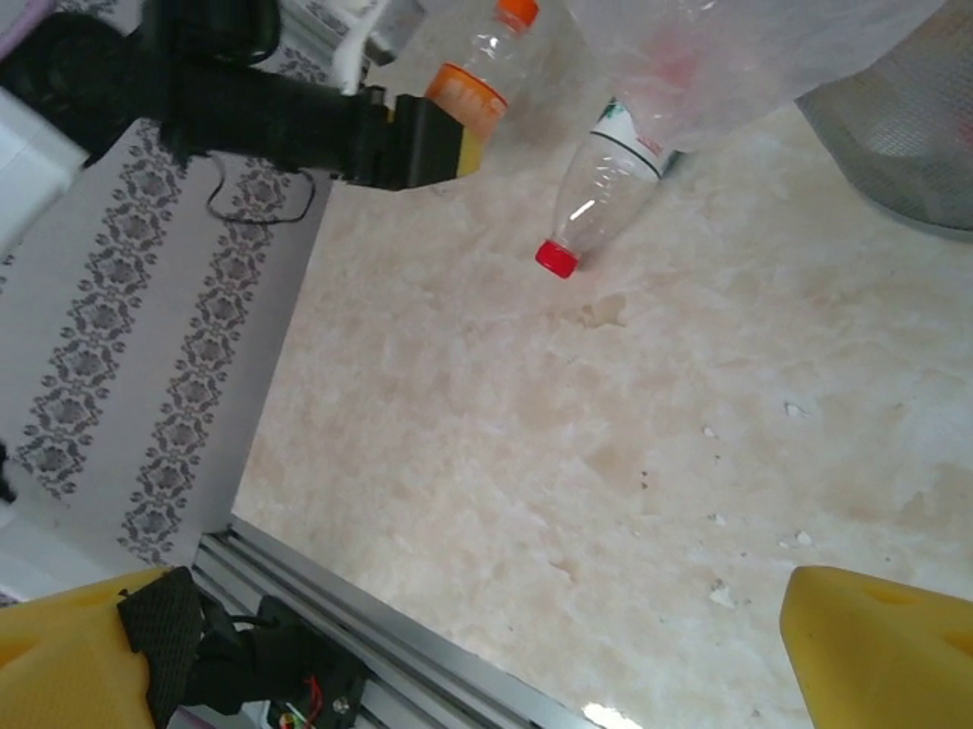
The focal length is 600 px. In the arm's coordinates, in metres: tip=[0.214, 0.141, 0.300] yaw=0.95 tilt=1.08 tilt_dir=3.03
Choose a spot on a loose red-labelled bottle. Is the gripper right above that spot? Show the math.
Loose red-labelled bottle: pixel (601, 179)
Going straight down, the gripper lands at: (890, 623)
Gap right in the image ≈ -0.101 m
Gap up in the image ≈ 0.306 m
Image right, in the arm's axes = (cos(yaw), sin(yaw)) = (cos(0.95), sin(0.95)) = (0.582, 0.813)
Image up, in the arm's axes = (-sin(yaw), cos(yaw)) = (-0.813, 0.582)
Move = gap right × image right + gap up × image up = -0.101 × (0.582, 0.813) + 0.306 × (-0.813, 0.582) = (-0.308, 0.096) m
Target = tip + move = (0.214, 0.141) + (-0.308, 0.096) = (-0.094, 0.237) m
Length of the move = √((-0.308)² + 0.096²) = 0.323 m
Lined up (within 0.02 m)? 0.323 ≥ 0.02, so no
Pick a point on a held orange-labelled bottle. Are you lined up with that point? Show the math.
Held orange-labelled bottle: pixel (464, 94)
Going straight down, the gripper lands at: (890, 623)
Gap right in the image ≈ -0.148 m
Gap up in the image ≈ 0.350 m
Image right, in the arm's axes = (cos(yaw), sin(yaw)) = (cos(0.95), sin(0.95)) = (0.582, 0.813)
Image up, in the arm's axes = (-sin(yaw), cos(yaw)) = (-0.813, 0.582)
Move = gap right × image right + gap up × image up = -0.148 × (0.582, 0.813) + 0.350 × (-0.813, 0.582) = (-0.371, 0.083) m
Target = tip + move = (0.214, 0.141) + (-0.371, 0.083) = (-0.157, 0.224) m
Length of the move = √((-0.371)² + 0.083²) = 0.380 m
Lined up (within 0.02 m)? 0.380 ≥ 0.02, so no
